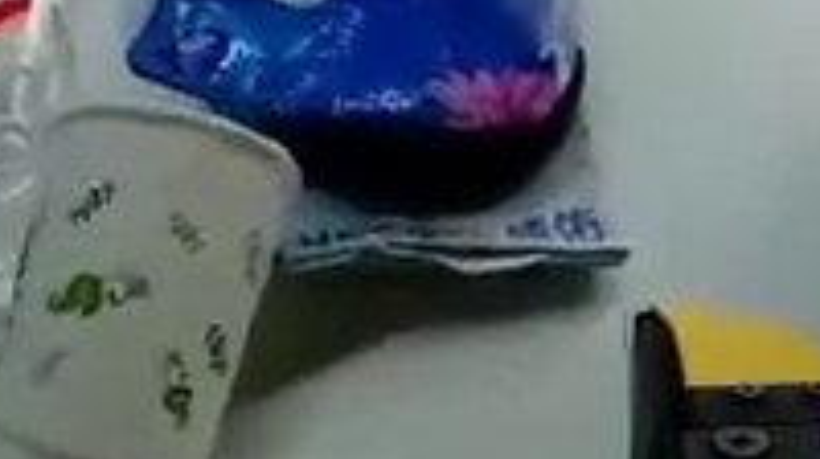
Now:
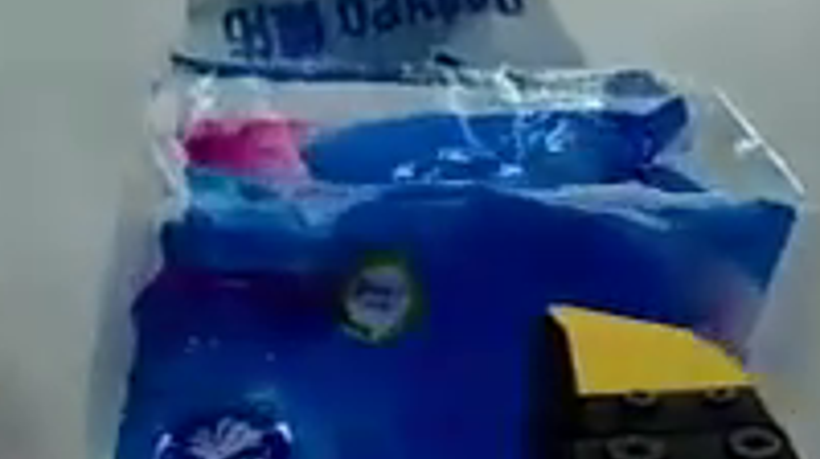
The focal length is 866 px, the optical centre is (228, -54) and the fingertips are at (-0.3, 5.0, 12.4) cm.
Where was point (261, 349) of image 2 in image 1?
[224, 7]
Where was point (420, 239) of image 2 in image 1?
out of view
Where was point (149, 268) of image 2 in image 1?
out of view
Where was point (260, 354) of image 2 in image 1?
[225, 9]
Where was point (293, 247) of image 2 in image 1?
out of view
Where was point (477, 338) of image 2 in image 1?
[365, 9]
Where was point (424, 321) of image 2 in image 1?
out of view
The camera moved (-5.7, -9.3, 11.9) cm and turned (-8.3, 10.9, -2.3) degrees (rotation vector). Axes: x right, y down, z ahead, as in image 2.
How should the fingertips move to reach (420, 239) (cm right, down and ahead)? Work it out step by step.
In image 1: out of view, so can't triangulate
Depth by eye ≈ 15.2 cm
Right of the camera ≈ 3.6 cm
Down from the camera ≈ 5.5 cm
From the fingertips = (right, down, depth) - fingertips = (3.6, 5.5, 15.2) - (-0.3, 5.0, 12.4) = (3.9, 0.5, 2.8) cm
Between the fingers? no
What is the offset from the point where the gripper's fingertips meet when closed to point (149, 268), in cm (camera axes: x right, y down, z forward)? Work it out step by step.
In image 1: out of view, so can't triangulate
Depth by eye ≈ 13.7 cm
Right of the camera ≈ -1.3 cm
Down from the camera ≈ 5.4 cm
From the fingertips = (right, down, depth) - fingertips = (-1.3, 5.4, 13.7) - (-0.3, 5.0, 12.4) = (-1.0, 0.4, 1.3) cm
Between the fingers? maybe
